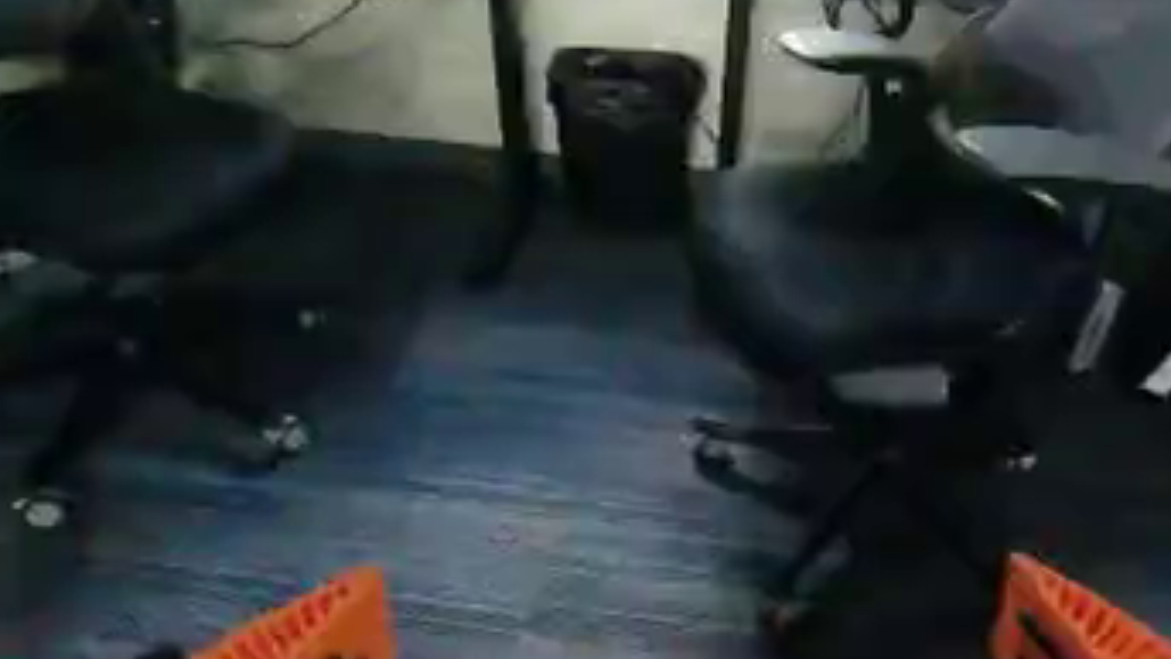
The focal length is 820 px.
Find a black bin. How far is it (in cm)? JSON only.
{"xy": [626, 121], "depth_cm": 193.2}
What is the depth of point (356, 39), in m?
2.18
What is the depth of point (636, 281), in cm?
193.9
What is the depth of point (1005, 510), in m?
1.44
